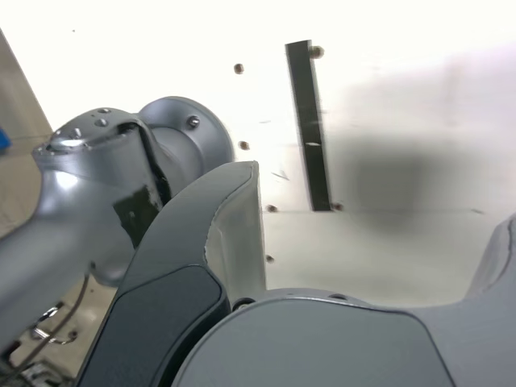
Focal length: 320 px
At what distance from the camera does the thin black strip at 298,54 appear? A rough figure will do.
24 centimetres
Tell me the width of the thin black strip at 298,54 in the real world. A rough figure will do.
2 centimetres
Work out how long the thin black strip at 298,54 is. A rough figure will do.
15 centimetres
